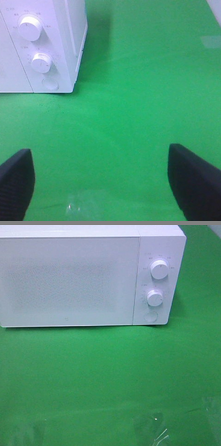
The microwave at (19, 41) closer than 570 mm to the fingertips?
Yes
